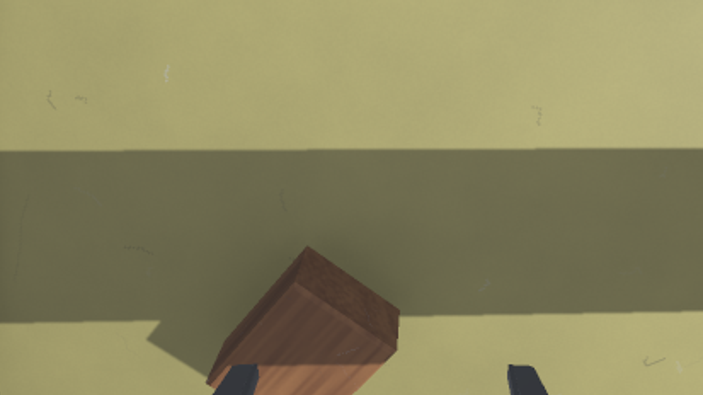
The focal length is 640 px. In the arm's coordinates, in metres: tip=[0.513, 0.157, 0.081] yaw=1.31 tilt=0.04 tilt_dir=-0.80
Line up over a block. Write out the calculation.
Block: at (310, 344)
Spot straight below the gripper: (390, 283)
Error right in the image ≈ -0.021 m
Error up in the image ≈ -0.006 m
Image right, in the arm's axes = (cos(yaw), sin(yaw)) = (cos(1.31), sin(1.31)) = (0.258, 0.966)
Image up, in the arm's axes = (-sin(yaw), cos(yaw)) = (-0.966, 0.258)
Move = error right × image right + error up × image up = -0.021 × (0.258, 0.966) + (-0.006) × (-0.966, 0.258) = (0.000, -0.022) m
Target = tip + move = (0.513, 0.157) + (0.000, -0.022) = (0.513, 0.135) m
Length of the move = √(0.000² + (-0.022)²) = 0.022 m
Lined up to begin with (within 0.02 m)? 0.022 ≥ 0.02, so no
